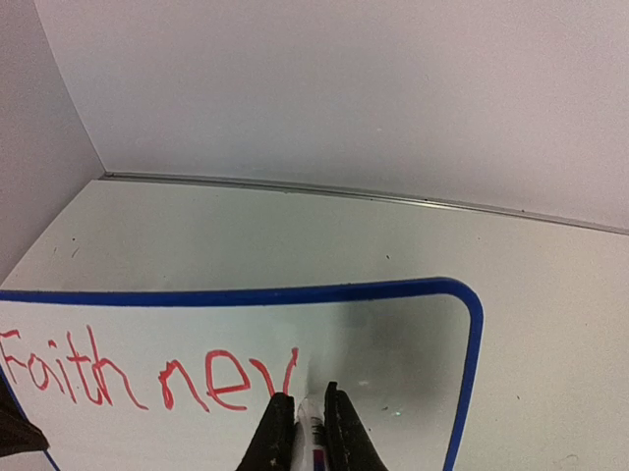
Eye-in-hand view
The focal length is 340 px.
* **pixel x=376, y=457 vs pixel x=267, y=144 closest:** pixel x=376, y=457
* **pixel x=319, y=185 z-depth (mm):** 522
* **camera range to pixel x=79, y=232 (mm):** 524
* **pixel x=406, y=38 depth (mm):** 330
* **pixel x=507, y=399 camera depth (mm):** 250
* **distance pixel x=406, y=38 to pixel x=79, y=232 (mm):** 604
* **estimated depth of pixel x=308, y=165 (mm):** 511
